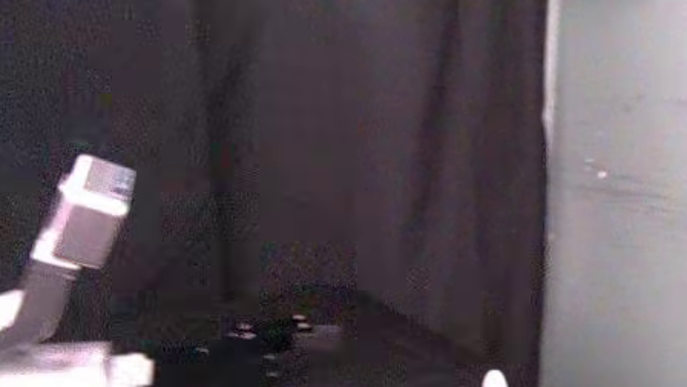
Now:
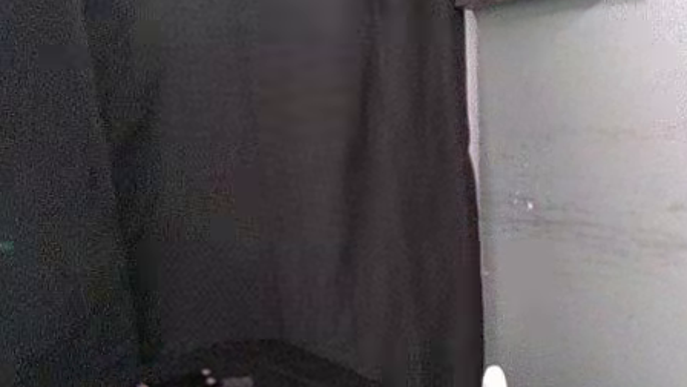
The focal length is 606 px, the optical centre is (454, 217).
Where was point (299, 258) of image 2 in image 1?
[372, 211]
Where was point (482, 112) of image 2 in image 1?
[559, 77]
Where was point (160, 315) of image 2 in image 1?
[242, 256]
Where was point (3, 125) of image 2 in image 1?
[112, 70]
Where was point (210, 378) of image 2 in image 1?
[303, 323]
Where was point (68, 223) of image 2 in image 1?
[165, 165]
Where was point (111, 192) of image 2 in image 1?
[204, 138]
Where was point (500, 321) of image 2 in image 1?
[562, 285]
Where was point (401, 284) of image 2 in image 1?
[467, 243]
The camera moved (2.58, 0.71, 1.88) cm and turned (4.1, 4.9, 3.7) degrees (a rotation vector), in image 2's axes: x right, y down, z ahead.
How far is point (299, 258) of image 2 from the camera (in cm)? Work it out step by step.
Match in image 1: (372, 211)
Lens distortion: small
Corrected for the turn = (372, 211) rotated by (-4.1, -4.9, -3.7) degrees = (319, 262)
Parallax in x = 319 − 299 = 20 px
Pixels from centre = 319 − 454 = -135 px
Depth = (focal length × move right − pixels from centre × move ahead) / parallax = (606 × 2.58 − (-135) × 1.88) / 20 = (1563.48 − (-253.8)) / 20 = 1817.28 / 20 = 90.9 cm
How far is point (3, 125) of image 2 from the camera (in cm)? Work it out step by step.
Match in image 1: (112, 70)
Lens distortion: small
Corrected for the turn = (112, 70) rotated by (-4.1, -4.9, -3.7) degrees = (38, 133)
Parallax in x = 38 − 3 = 35 px
Pixels from centre = 38 − 454 = -416 px
Depth = (focal length × move right − pixels from centre × move ahead) / parallax = (606 × 2.58 − (-416) × 1.88) / 35 = (1563.48 − (-782.08)) / 35 = 2345.56 / 35 = 67.0 cm
